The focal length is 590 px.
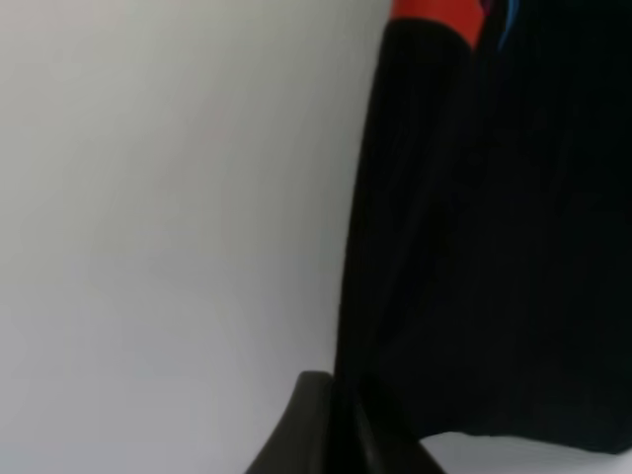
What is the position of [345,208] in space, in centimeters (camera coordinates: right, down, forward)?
(1.4, -1.5, 26.9)

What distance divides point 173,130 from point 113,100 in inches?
1.08

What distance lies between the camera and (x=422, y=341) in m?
0.285

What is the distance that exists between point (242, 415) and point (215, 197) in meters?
0.110

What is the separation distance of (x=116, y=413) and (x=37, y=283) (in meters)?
0.073

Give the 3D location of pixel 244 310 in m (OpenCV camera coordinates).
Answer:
(-0.033, 0.033, 0.281)

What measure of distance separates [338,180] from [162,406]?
139 mm

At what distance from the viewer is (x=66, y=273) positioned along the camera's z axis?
0.890 feet

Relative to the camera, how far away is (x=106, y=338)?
0.920 ft

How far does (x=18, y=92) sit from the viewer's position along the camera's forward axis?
25.3cm

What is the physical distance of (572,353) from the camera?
0.291 m

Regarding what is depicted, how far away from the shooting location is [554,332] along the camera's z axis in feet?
0.944

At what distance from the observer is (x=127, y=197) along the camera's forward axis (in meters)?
0.266

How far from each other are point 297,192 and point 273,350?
0.078 metres

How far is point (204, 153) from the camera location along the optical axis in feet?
0.862

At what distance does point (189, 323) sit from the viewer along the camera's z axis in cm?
28.1

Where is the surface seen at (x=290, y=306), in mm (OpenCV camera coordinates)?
(-11, 31, 281)

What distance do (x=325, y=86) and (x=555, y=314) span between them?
15.2cm
